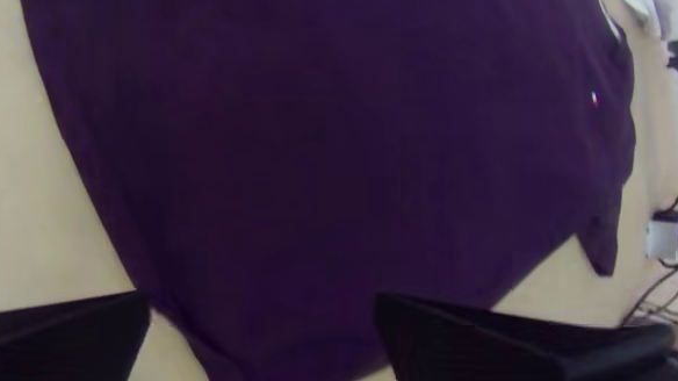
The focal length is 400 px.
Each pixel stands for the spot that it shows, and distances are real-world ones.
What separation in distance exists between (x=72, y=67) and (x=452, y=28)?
9.11 inches

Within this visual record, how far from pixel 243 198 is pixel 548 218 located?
0.832 feet

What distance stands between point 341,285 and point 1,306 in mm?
182

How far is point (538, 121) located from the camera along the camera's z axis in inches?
11.59

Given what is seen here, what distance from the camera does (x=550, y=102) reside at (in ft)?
0.997

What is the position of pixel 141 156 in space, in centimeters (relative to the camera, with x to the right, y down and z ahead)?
(-9.1, -1.7, 17.0)

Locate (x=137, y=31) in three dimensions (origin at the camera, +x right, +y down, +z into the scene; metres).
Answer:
(-0.093, -0.078, 0.163)

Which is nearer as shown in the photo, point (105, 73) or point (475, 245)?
point (105, 73)

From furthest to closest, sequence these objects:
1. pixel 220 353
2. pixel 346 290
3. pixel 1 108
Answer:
pixel 346 290, pixel 220 353, pixel 1 108

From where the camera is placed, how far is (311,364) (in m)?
0.214

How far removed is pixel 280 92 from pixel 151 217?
0.089 m

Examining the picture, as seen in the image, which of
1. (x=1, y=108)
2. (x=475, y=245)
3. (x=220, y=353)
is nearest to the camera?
(x=1, y=108)

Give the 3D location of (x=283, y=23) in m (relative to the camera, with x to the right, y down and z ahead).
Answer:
(-0.026, -0.088, 0.197)

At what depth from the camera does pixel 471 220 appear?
26.3 cm

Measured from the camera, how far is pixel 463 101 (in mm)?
257

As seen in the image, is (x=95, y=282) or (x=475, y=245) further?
(x=475, y=245)

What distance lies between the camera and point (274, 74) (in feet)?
0.643

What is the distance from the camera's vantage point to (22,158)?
0.471ft

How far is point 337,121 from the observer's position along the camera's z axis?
214 millimetres

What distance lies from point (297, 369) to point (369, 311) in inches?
2.11

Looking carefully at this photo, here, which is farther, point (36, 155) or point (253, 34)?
point (253, 34)

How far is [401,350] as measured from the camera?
0.319ft

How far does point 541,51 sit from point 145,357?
0.363 metres
